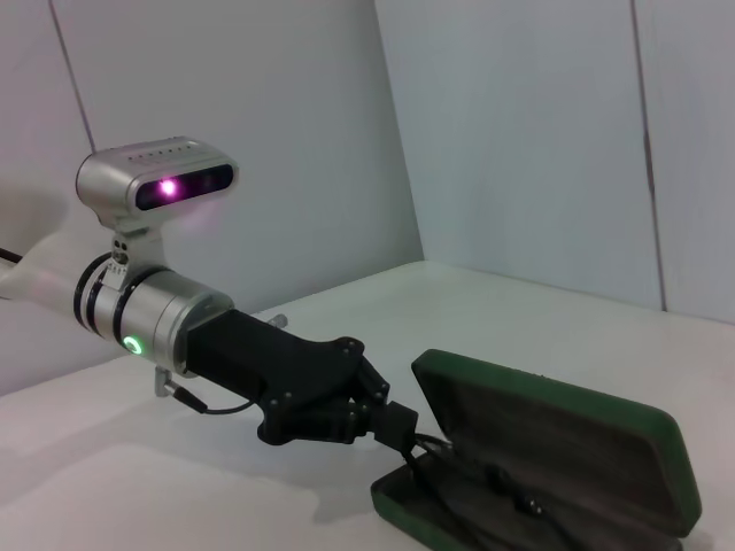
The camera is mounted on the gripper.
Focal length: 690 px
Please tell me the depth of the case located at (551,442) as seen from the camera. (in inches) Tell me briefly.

Relative to the camera, the case located at (551,442) sits at a depth of 14 inches.

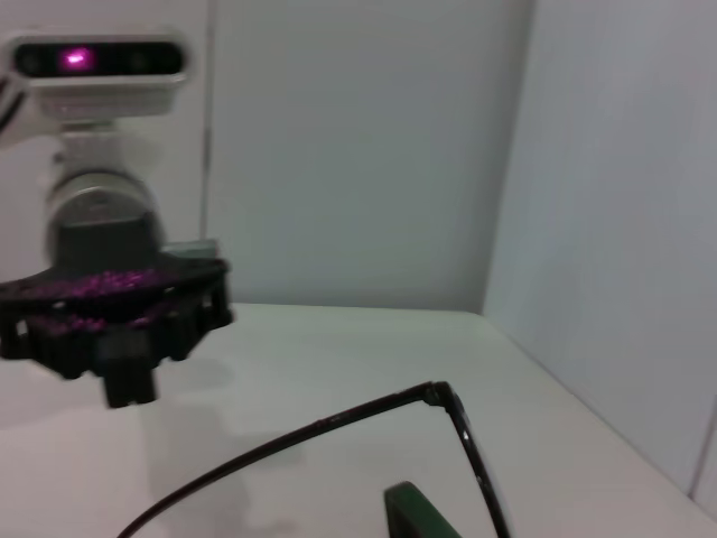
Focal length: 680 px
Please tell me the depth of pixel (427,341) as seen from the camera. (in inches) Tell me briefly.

Relative to the camera, pixel (427,341) sits at a depth of 32 inches.

